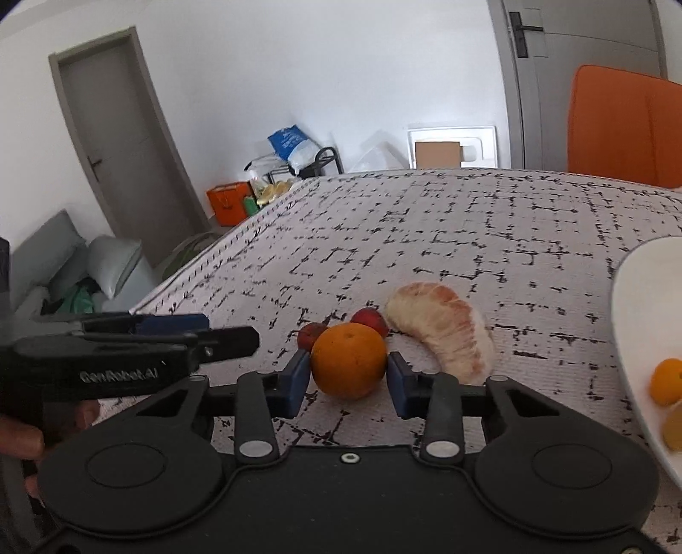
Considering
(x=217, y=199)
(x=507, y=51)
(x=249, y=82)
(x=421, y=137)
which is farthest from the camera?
(x=217, y=199)

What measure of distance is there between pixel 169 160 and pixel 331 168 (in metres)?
1.50

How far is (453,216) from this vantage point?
29.7cm

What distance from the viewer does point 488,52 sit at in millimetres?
1082

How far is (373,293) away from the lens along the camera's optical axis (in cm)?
23.2

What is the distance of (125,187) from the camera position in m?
1.98

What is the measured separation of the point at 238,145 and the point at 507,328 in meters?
2.38

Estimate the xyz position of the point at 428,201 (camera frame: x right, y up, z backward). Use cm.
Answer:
(8.8, 8.9, -34.1)

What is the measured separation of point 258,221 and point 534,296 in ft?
1.15

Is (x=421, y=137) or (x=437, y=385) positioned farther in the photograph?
(x=421, y=137)

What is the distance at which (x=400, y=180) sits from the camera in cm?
41.2

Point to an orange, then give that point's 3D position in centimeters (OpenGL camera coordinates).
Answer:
(348, 360), at (-0.1, -3.2, -12.6)

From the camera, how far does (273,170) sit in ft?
6.20

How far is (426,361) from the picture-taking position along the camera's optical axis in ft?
0.58

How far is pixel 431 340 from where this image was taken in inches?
7.00

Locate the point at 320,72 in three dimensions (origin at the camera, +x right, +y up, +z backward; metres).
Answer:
(-0.162, 1.188, -1.527)

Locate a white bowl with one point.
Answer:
[634, 324]

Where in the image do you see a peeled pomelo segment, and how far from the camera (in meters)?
(446, 334), 0.173 meters

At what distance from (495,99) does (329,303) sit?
4.932 ft

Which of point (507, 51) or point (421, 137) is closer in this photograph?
point (507, 51)
